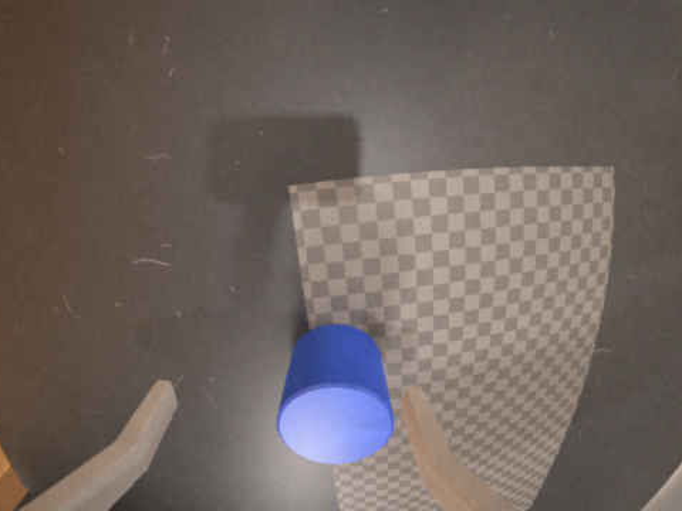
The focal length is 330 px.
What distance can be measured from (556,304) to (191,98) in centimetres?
24.7

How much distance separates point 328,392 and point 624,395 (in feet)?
0.965

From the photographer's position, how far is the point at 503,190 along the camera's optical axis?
161mm

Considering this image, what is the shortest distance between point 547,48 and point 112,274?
0.975 ft

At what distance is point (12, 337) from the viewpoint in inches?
7.28

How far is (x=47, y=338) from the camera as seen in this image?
18.4cm

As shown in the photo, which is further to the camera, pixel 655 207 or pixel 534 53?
pixel 655 207

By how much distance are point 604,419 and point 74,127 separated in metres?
0.483

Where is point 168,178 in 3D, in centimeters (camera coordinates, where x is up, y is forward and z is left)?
(4.2, 15.7, 9.2)

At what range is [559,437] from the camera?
214 mm

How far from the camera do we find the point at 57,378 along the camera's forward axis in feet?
0.637

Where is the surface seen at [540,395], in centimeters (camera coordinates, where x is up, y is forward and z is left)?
(-10.3, 19.9, -15.0)

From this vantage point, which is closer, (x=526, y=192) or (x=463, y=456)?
(x=526, y=192)

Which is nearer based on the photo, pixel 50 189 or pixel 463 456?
pixel 50 189

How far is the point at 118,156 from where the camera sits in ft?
0.499

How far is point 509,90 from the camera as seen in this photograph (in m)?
0.147

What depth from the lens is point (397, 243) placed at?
0.550 ft
